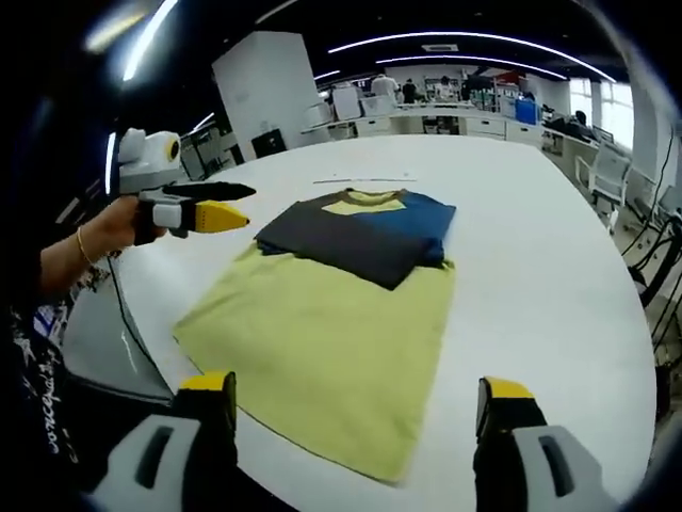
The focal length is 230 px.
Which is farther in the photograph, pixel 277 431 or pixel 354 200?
pixel 354 200

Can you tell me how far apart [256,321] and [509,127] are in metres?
2.396

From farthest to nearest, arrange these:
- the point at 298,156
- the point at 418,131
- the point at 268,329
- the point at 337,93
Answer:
the point at 418,131 > the point at 337,93 > the point at 298,156 > the point at 268,329

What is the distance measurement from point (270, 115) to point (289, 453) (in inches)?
124.28

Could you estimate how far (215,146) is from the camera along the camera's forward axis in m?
4.165

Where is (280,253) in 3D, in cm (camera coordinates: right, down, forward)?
(-11.7, -3.2, 35.4)

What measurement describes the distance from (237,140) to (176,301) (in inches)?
128.66

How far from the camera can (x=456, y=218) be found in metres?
0.329

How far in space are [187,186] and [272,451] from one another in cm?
27.7

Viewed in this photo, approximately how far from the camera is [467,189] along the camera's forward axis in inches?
15.61

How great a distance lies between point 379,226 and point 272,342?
22.7 cm

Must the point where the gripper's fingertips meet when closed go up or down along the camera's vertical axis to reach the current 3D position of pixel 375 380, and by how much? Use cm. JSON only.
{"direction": "down", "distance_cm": 3.8}

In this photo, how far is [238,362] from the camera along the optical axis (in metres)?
0.218

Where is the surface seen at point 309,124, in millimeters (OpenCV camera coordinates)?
(-515, -1785, 2241)

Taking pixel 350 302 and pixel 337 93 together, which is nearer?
pixel 350 302

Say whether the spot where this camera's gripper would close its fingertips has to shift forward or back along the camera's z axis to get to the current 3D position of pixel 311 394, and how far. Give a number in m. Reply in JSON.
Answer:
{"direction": "forward", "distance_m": 0.053}

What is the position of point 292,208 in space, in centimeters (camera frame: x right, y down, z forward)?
(-13.2, -14.2, 46.9)

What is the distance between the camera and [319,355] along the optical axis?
0.209 metres

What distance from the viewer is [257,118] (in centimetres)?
223.3

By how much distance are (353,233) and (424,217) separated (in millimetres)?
116

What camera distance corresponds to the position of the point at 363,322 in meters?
0.227

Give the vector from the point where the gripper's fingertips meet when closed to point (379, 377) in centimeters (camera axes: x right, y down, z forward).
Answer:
(1.3, 3.5, 5.3)

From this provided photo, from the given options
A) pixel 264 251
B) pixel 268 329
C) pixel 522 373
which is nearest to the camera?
pixel 522 373

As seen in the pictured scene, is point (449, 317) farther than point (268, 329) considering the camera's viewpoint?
No

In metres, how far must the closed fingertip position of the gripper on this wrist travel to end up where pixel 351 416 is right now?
0.071

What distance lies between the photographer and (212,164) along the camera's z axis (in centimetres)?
443.6

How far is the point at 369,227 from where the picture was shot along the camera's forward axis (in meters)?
0.344
